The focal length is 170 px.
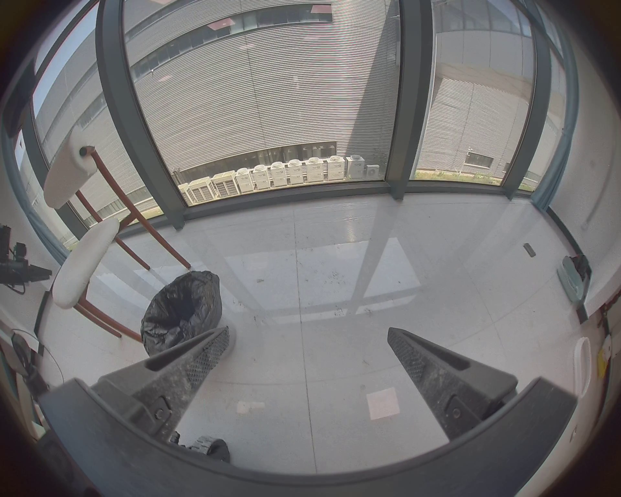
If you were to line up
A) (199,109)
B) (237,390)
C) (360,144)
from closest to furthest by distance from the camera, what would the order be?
(237,390), (199,109), (360,144)

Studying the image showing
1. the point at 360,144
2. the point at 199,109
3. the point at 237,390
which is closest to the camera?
the point at 237,390

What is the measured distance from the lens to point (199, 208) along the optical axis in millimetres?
1049

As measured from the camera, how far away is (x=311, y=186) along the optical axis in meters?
1.060

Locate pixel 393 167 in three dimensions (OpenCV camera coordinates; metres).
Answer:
(0.539, -0.524, 0.945)

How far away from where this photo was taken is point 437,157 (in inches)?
37.03

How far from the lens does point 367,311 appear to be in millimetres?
572

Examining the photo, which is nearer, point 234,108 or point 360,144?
point 234,108

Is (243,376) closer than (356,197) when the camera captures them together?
Yes

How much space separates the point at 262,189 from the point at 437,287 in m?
1.140

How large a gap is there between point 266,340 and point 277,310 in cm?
11.5

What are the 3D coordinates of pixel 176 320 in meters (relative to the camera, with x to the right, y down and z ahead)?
(-0.468, 0.249, 0.466)

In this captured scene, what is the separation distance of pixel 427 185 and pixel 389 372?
1.173 metres

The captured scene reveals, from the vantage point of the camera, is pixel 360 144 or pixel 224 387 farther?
pixel 360 144

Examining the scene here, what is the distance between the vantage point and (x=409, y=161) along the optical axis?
830mm

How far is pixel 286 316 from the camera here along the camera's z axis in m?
0.585

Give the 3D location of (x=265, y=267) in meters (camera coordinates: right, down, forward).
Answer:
(-0.194, 0.081, 0.720)

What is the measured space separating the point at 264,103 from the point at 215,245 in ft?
2.600

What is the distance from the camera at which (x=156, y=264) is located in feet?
2.616

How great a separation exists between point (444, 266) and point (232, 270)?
97.3 centimetres

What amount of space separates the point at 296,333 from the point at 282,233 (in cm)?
48.8

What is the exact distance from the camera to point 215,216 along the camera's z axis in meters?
1.017

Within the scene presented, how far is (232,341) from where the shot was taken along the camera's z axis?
0.531m
